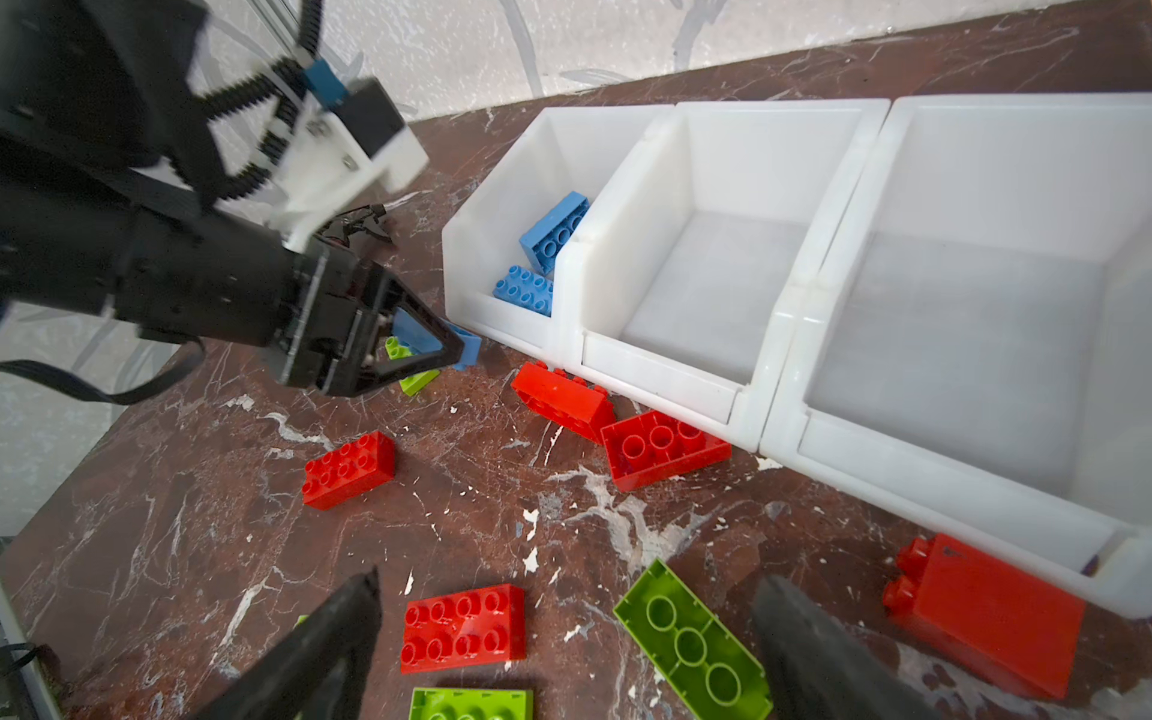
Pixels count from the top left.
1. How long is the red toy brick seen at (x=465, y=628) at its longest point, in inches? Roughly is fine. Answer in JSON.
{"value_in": 3}
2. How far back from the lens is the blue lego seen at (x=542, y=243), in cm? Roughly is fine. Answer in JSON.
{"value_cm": 34}
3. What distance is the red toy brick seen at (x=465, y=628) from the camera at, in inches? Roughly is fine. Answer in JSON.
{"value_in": 8}
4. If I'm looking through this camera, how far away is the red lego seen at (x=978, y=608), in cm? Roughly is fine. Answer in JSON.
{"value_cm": 14}
